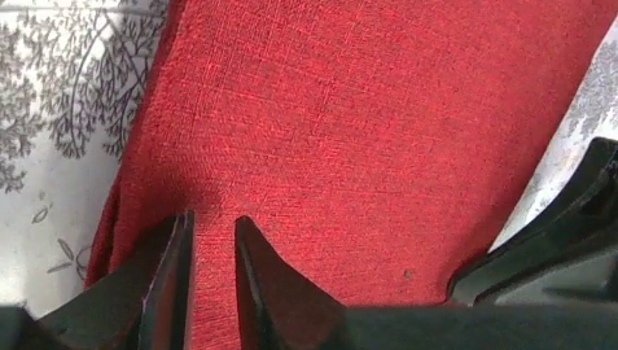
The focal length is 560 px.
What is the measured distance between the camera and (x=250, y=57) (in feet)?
0.455

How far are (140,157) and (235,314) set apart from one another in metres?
0.073

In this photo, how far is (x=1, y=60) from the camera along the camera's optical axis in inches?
3.81

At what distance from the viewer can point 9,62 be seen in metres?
0.098

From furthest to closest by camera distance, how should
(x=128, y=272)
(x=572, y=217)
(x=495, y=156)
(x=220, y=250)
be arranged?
(x=572, y=217), (x=495, y=156), (x=220, y=250), (x=128, y=272)

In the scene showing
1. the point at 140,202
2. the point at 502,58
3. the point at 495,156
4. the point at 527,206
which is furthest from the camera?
the point at 527,206

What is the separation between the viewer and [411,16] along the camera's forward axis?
0.181 m

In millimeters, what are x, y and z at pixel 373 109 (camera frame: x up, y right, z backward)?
(22, 20, -188)

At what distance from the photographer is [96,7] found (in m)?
0.107

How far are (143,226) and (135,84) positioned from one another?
0.036 m

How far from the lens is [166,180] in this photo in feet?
0.443

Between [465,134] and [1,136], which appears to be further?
[465,134]

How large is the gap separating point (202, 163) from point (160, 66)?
0.031 metres

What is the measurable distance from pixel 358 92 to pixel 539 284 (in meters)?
0.164

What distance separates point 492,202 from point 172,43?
223 mm

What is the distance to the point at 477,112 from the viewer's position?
24.4 cm

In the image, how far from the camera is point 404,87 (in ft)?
0.640

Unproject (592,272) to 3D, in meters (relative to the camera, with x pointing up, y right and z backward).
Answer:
(-0.046, 0.131, -0.288)

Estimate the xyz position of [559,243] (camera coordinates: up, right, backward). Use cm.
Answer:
(-3.4, 12.4, -30.7)

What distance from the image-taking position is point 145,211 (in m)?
0.134

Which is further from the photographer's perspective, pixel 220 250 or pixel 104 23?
pixel 220 250

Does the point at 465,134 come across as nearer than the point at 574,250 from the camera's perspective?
Yes

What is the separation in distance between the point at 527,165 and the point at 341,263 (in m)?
0.147
